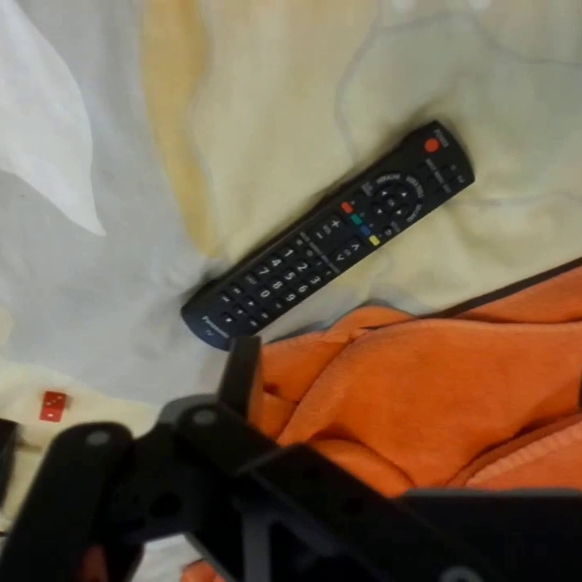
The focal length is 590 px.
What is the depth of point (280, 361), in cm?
42.6
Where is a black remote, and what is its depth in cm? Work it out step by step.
Position in the image: (418, 176)
Endpoints: (195, 332), (459, 144)
Size in the image = √((459 - 195)² + (332 - 144)²) = 324 px
Physical size ≈ 21.4 cm
Distance = focal length · physical size / size in the image = 590 · 21.4 / 324 = 39.0 cm
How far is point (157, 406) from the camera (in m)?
0.456
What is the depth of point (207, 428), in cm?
11.1
